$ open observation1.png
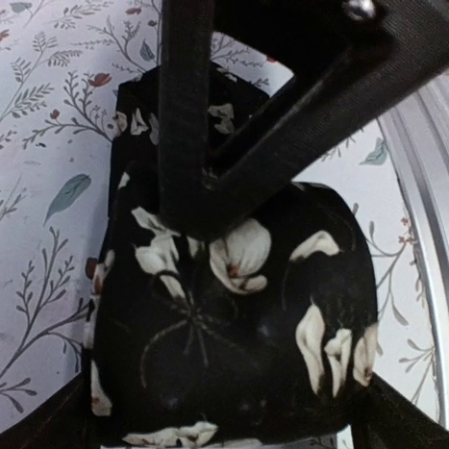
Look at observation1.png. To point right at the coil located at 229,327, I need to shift 0cm right and 3cm up.
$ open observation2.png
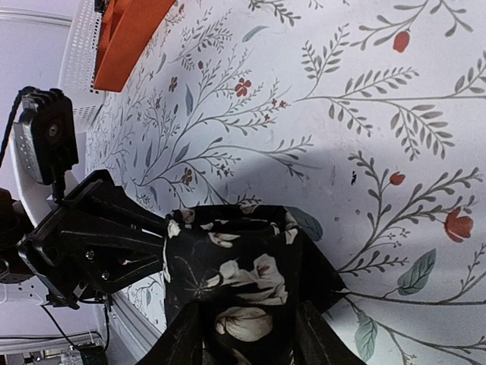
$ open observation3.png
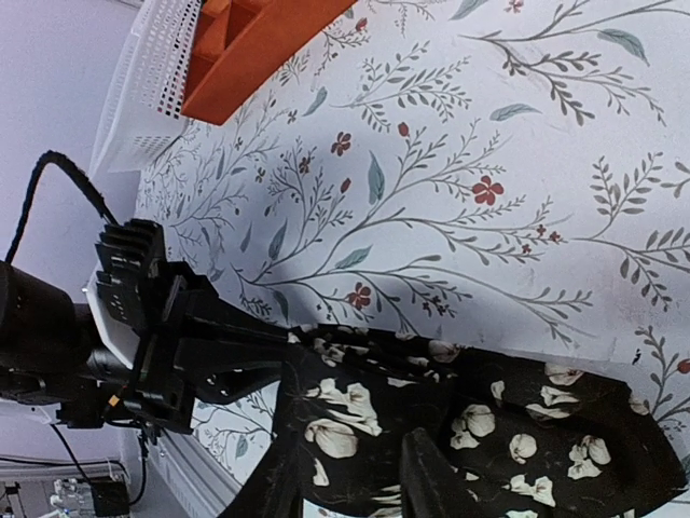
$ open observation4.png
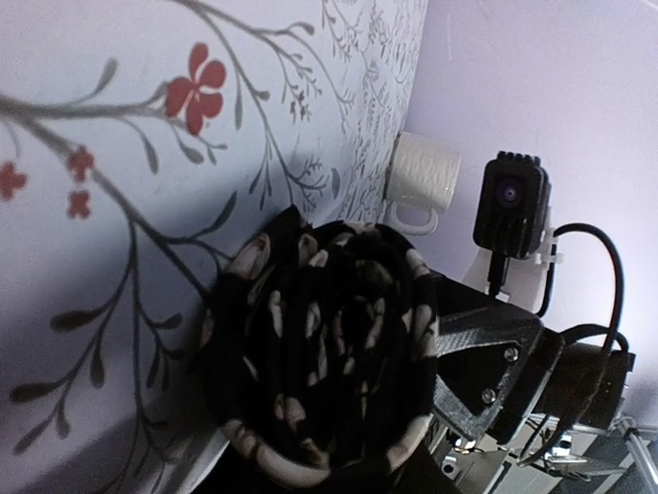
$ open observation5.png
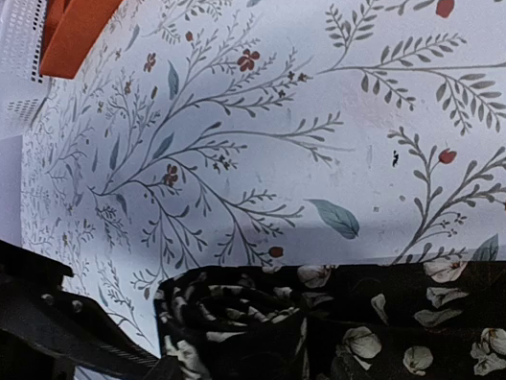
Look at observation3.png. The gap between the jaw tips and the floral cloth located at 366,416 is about 3cm.
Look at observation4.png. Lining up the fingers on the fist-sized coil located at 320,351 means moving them 0cm left and 3cm up.
